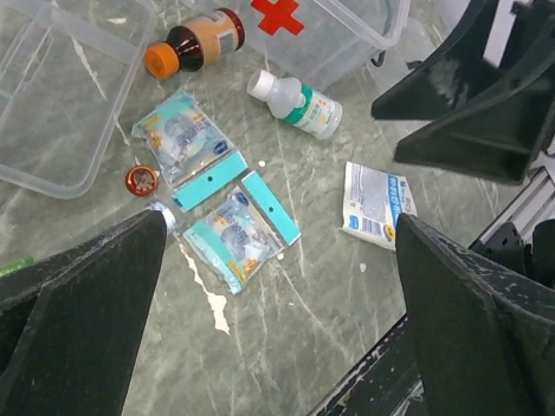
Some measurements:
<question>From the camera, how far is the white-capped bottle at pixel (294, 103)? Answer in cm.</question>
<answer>47.1 cm</answer>
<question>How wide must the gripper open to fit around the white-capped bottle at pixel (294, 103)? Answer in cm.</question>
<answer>4.1 cm</answer>
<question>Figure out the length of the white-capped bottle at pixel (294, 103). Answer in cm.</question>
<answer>10.3 cm</answer>
